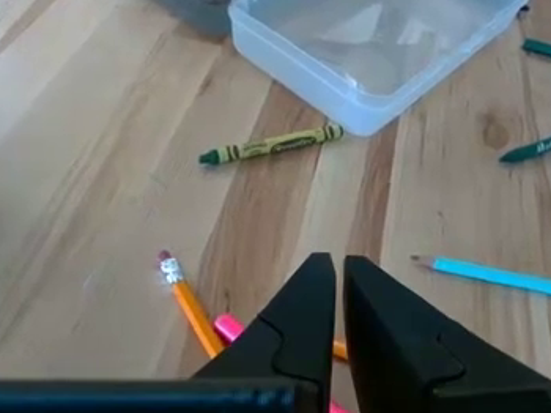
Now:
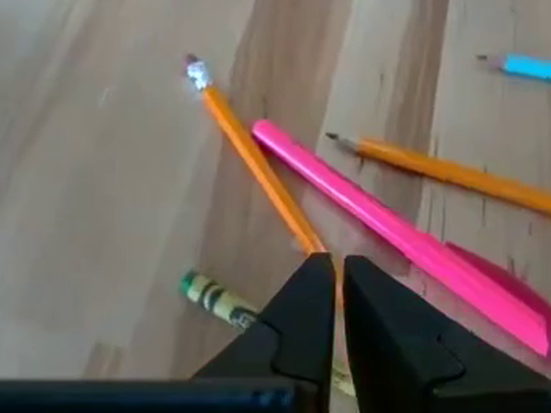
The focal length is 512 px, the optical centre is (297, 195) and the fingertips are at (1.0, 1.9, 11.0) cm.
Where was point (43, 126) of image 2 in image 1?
[26, 316]
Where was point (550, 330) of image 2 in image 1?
out of view
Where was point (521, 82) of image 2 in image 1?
[449, 280]
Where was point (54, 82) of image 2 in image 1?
[40, 274]
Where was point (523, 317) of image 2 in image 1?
out of view
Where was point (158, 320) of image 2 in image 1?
out of view
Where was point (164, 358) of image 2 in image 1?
out of view
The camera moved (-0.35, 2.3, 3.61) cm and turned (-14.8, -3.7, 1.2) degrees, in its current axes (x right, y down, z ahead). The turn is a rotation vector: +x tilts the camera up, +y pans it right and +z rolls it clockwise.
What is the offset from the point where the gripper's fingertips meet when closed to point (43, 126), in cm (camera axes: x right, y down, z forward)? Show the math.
Match in image 1: (26, 316)
Lens distortion: small
With the camera's turn undone = (26, 316) rotated by (14.8, 3.7, -1.2) degrees = (75, 185)
Shift in y = 185 - 126 = 59 px
Pixels from centre = 185 - 195 = -10 px
Depth = (focal length × move down - pixels from centre × move ahead) / shift = (512 × 2.3 - (-10) × 3.61) / 59 = (1177.6 - (-36.1)) / 59 = 1213.7 / 59 = 20.6 cm
Right of the camera = (x - centre x) × depth / focal length = (43 - 297) × 20.6 / 512 = -10.2 cm
Down from the camera = (y - centre y) × depth / focal length = (126 - 195) × 20.6 / 512 = -2.8 cm
Offset = (right, down, depth) - fingertips = (-10.2, -2.8, 20.6) - (1.0, 1.9, 11.0) = (-11.2, -4.7, 9.6) cm
Between the fingers? no
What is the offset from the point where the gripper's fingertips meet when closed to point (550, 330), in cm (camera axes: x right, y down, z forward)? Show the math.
Match in image 1: out of view, so can't triangulate
Depth ≈ 16.9 cm
Right of the camera = (x - centre x) × depth / focal length = (550 - 297) × 16.9 / 512 = 8.4 cm
Down from the camera = (y - centre y) × depth / focal length = (330 - 195) × 16.9 / 512 = 4.5 cm
Offset = (right, down, depth) - fingertips = (8.4, 4.5, 16.9) - (1.0, 1.9, 11.0) = (7.4, 2.6, 5.9) cm
Between the fingers? no
